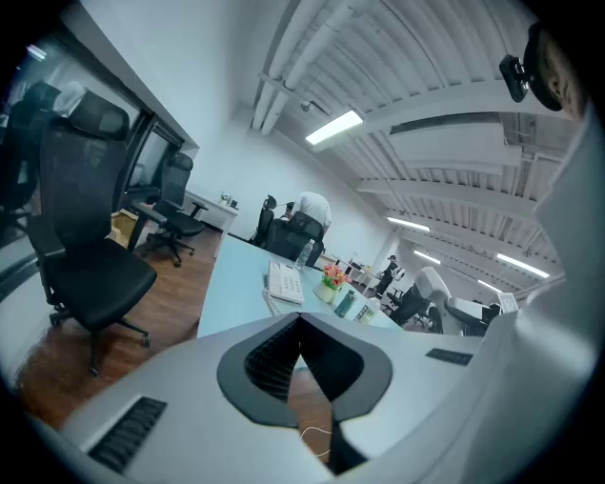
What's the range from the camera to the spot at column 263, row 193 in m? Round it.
3.0 metres or so.
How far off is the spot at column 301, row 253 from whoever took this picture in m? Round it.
Looks like 1.0 metres.
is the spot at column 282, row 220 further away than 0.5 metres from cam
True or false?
true
